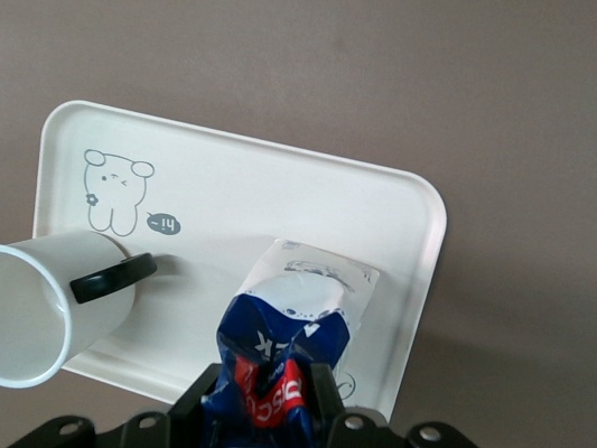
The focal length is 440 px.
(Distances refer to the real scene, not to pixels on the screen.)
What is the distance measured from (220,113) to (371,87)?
109 millimetres

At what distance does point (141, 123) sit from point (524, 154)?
0.892 ft

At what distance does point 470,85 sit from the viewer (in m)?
0.28

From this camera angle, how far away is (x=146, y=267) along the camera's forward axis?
0.979 ft

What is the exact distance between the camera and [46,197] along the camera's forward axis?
1.135 ft

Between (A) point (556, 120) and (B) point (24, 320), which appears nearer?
(A) point (556, 120)

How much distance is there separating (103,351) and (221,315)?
0.369 ft

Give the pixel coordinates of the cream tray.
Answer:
[274,196]

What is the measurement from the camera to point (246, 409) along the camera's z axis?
134 mm

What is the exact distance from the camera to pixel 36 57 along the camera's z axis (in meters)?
0.34

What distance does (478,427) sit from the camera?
31.6 centimetres

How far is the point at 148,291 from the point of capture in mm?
345

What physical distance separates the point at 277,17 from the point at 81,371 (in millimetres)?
320

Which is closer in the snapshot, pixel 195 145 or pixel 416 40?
pixel 416 40

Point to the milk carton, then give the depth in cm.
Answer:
(300,325), 17.5 cm

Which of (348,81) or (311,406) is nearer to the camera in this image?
(311,406)

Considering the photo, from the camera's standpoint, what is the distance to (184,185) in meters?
0.33

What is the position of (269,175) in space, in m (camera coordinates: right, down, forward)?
(-0.021, -0.035, 0.315)

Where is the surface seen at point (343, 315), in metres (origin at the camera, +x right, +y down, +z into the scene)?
(0.019, 0.040, 0.188)
